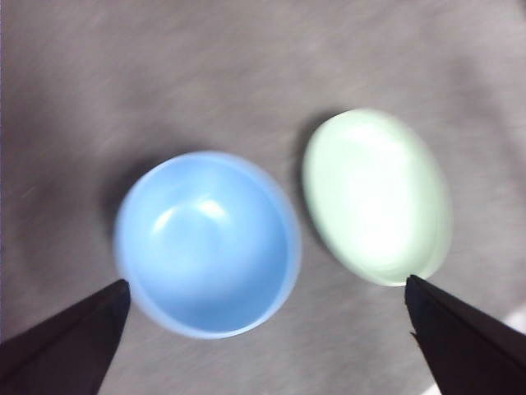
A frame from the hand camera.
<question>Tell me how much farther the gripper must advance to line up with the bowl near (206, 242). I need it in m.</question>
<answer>0.185 metres</answer>
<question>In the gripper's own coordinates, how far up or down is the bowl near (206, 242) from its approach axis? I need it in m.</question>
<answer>down: 0.079 metres</answer>
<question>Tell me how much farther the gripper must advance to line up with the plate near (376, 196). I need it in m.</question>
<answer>0.310 metres</answer>
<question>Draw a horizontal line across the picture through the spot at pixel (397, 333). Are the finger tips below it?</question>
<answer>no</answer>
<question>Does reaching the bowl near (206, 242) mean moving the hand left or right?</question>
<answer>left</answer>
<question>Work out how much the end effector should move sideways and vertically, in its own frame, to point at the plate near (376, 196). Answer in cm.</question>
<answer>right: 12.6 centimetres; down: 8.2 centimetres</answer>
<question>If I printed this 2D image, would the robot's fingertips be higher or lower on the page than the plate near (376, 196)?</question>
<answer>lower</answer>
